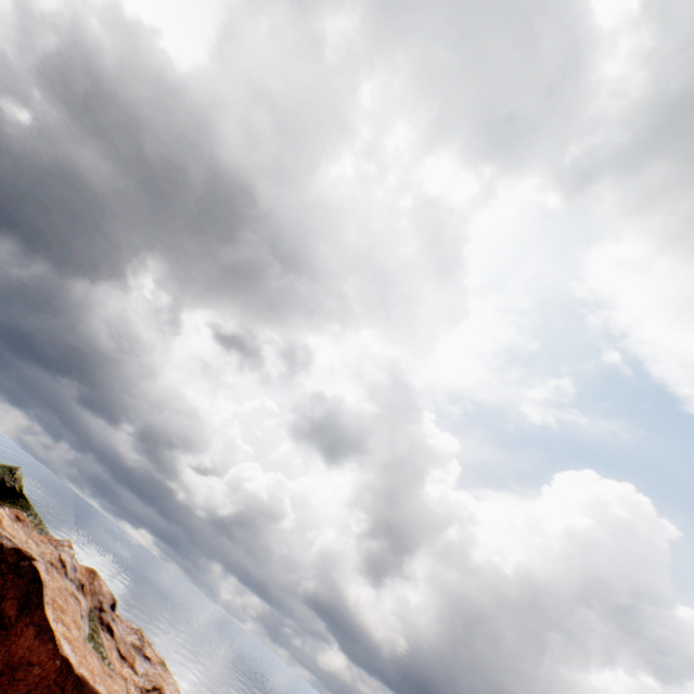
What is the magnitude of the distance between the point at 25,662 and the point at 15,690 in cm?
151

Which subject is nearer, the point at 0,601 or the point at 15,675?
the point at 15,675

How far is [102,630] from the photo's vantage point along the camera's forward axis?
39188mm

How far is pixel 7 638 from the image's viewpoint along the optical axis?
24531mm

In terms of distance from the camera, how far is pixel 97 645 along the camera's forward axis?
3675 cm

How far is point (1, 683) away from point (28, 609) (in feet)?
13.2

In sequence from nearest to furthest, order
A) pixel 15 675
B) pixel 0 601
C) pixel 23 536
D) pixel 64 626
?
pixel 15 675 → pixel 0 601 → pixel 64 626 → pixel 23 536

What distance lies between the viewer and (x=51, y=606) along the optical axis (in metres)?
28.7

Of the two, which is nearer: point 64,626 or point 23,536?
point 64,626

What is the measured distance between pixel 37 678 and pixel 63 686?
2013 mm

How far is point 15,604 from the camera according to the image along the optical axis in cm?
2586

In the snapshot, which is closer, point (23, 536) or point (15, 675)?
point (15, 675)

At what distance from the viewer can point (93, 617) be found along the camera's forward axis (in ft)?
127

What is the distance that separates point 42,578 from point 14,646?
14.1 ft

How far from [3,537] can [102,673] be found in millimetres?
17564

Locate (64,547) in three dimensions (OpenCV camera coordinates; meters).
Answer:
(-31.21, 22.11, 38.34)

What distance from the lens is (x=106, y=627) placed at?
131 ft

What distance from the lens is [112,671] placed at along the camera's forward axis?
1422 inches

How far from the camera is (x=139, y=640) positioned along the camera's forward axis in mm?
43406

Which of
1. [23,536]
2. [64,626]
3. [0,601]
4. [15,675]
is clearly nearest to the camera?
[15,675]

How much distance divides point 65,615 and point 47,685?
606cm

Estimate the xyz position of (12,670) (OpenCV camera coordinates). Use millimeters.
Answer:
(-23153, 22402, 24016)

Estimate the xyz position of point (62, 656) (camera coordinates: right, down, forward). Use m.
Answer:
(-21.10, 22.95, 25.72)
